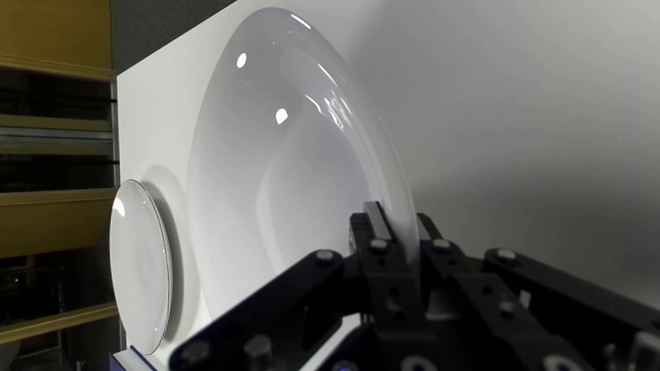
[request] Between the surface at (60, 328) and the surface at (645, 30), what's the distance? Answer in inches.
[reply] ~104.9in
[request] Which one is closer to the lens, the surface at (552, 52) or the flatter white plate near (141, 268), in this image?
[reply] The surface at (552, 52)
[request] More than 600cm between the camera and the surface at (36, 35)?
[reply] No
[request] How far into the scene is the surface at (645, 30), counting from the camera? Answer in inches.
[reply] ~6.7in
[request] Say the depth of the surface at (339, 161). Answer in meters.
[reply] ~0.221m
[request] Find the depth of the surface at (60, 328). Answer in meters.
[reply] ~2.142m
